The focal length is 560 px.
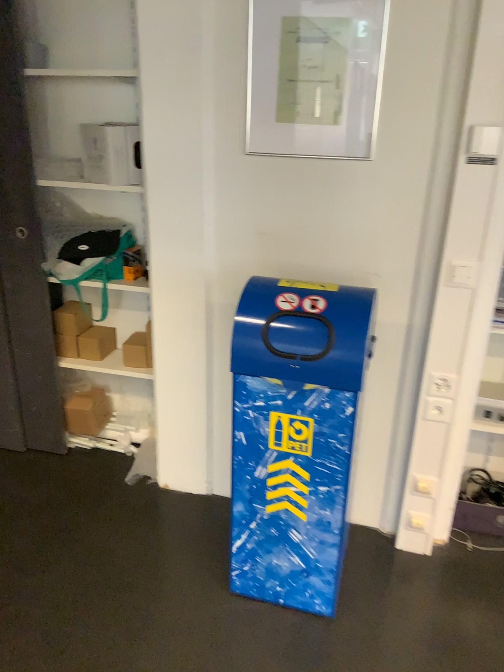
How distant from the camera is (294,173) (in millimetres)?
1839

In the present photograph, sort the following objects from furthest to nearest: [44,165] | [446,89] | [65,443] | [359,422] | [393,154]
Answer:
[65,443] → [44,165] → [359,422] → [393,154] → [446,89]

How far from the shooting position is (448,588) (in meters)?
1.98

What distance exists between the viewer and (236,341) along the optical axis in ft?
5.17

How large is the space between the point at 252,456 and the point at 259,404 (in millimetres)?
188

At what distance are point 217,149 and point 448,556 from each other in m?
1.71

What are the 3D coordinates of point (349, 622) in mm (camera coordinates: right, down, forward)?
(322, 962, 1832)

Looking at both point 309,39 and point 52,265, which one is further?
point 52,265

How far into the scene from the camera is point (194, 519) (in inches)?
88.8

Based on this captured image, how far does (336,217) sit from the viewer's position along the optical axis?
185 centimetres

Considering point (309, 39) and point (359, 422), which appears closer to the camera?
point (309, 39)

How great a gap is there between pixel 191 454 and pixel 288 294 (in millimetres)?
1036

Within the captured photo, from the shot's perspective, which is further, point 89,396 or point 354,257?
point 89,396

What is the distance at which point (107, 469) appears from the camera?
99.8 inches

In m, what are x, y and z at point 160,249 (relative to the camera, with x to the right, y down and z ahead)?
(-0.33, -0.29, 2.03)

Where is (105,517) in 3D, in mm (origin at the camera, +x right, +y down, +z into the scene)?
(-588, 759, 2252)

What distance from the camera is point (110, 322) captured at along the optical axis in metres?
2.57

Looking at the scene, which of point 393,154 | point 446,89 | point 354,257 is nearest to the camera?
point 446,89

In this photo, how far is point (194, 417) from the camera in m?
2.26

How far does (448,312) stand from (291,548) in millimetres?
907

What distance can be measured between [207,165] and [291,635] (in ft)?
5.10

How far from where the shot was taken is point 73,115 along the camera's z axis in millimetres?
2309

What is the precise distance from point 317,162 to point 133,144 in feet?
2.66
